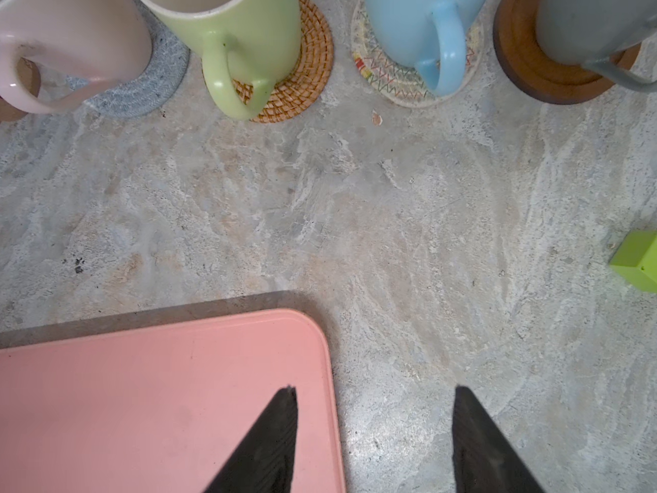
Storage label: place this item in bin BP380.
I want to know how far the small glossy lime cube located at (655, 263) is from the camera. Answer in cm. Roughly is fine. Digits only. 23
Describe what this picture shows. A gripper's two dark fingers reach over a mottled grey surface with a row of mugs on coasters, a pink flat item and a small green block.
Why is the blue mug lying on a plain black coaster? The coaster under the blue mug isn't plain black; it is pale with a multicolored pattern.
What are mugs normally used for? Drinking hot beverages
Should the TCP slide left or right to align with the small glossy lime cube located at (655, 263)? right
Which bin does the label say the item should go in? BP380
